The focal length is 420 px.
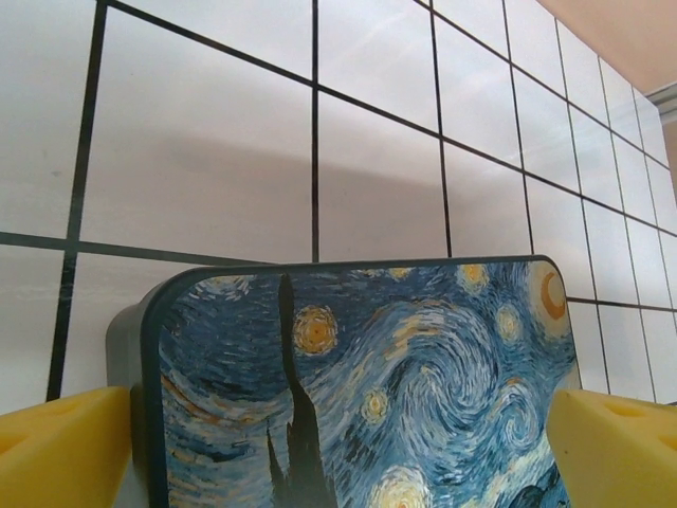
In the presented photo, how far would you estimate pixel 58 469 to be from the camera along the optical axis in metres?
0.070

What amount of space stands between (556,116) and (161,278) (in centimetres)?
38.8

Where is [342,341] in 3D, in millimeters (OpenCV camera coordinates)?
(1, 22, 109)

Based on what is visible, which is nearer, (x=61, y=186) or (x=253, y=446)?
(x=253, y=446)

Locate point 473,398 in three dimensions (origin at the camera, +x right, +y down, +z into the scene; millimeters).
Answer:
(45, 46, 136)

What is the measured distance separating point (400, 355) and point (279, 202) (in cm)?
10.1

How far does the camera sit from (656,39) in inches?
20.60

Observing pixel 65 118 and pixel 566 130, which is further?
pixel 566 130

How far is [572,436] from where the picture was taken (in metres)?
0.086

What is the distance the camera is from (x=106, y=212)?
15.0 centimetres

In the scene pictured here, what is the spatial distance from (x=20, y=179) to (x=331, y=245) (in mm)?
126

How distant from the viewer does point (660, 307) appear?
0.465m

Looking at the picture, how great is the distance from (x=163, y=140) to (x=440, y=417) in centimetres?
14.5

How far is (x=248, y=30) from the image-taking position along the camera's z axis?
20.1 centimetres

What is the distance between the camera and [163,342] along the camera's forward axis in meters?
0.084

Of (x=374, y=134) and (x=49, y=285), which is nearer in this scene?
(x=49, y=285)

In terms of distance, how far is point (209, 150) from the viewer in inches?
7.03
